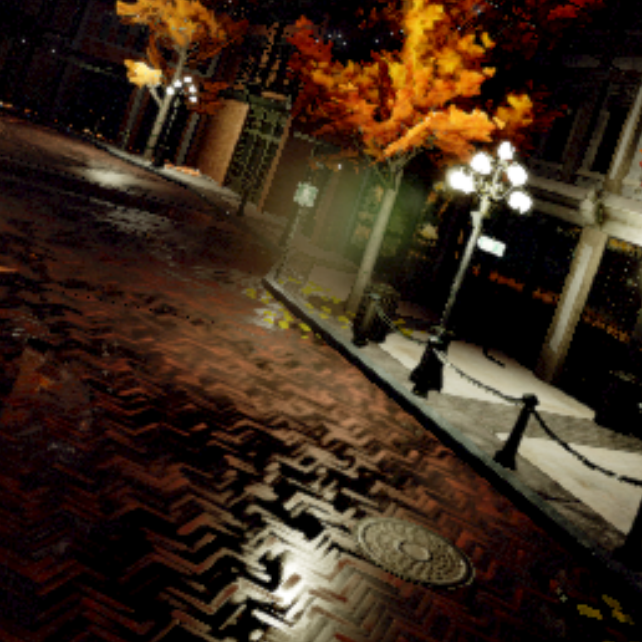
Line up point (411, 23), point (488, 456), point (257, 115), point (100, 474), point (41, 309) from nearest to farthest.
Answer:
point (100, 474) < point (488, 456) < point (41, 309) < point (411, 23) < point (257, 115)

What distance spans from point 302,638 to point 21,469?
2.42m

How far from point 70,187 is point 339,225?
719cm

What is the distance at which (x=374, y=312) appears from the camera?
13191 mm

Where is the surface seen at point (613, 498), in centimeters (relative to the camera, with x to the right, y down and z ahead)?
(345, 205, 937)

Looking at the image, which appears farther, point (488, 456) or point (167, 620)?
point (488, 456)

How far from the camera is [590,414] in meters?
13.4

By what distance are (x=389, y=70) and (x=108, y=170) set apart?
16177 millimetres

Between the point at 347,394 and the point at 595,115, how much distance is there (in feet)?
28.2

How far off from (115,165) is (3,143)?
15.8 feet

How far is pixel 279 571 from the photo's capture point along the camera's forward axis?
6.01m

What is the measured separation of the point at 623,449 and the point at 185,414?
22.5 ft

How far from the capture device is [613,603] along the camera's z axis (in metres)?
7.05

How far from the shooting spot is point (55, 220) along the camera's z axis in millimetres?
15631

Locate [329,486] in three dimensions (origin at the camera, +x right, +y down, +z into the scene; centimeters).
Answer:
(13, 146, 765)

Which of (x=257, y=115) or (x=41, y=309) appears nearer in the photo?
(x=41, y=309)

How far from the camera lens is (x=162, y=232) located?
18.2 metres

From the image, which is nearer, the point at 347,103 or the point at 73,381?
the point at 73,381

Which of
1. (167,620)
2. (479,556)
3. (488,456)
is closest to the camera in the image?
(167,620)

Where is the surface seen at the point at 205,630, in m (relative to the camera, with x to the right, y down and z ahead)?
(-0.63, 1.76, 5.13)

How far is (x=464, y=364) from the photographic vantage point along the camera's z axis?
14047 millimetres

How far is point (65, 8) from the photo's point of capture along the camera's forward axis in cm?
3781

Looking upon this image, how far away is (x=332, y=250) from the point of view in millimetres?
23831
